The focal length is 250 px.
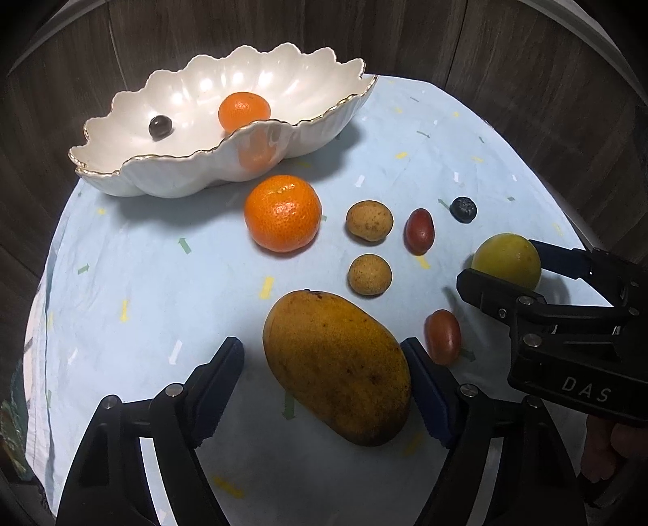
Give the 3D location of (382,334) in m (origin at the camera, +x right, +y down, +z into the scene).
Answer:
(0.025, 0.024, 0.096)

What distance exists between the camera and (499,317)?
0.090 metres

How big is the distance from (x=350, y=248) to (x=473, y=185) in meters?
0.143

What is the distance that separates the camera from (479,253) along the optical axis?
0.413ft

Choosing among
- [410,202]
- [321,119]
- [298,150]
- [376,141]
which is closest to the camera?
[321,119]

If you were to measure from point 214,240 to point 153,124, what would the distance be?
0.582 ft

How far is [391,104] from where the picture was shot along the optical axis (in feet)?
0.833

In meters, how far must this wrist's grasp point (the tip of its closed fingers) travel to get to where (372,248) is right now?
0.064

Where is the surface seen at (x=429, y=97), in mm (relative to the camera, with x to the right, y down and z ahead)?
(168, -273, 279)

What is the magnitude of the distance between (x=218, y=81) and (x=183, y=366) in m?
0.328

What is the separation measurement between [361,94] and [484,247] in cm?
13.4

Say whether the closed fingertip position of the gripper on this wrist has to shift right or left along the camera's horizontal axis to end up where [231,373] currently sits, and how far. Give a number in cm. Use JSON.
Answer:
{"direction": "left", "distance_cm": 3.8}

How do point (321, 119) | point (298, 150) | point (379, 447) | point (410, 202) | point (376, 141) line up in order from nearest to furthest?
point (379, 447) < point (321, 119) < point (298, 150) < point (410, 202) < point (376, 141)

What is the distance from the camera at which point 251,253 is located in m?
0.147

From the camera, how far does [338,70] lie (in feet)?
0.636

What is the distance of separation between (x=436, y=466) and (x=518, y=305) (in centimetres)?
8.8

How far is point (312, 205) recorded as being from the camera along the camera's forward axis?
133 mm

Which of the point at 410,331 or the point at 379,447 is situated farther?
the point at 410,331

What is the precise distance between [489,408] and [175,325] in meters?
0.151

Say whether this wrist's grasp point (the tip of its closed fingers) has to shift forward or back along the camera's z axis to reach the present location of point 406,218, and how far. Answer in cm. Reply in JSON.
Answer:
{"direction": "forward", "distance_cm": 3.2}

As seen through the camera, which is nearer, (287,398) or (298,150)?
(287,398)

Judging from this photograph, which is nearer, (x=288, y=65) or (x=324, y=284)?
(x=324, y=284)

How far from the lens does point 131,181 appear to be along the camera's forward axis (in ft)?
0.338

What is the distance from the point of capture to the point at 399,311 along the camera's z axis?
0.428ft

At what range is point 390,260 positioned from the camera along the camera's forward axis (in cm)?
14.6

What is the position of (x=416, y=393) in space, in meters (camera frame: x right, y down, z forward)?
(0.040, 0.049, 0.089)

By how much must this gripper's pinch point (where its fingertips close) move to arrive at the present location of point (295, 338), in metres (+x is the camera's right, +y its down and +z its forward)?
(-0.009, -0.012, -0.041)
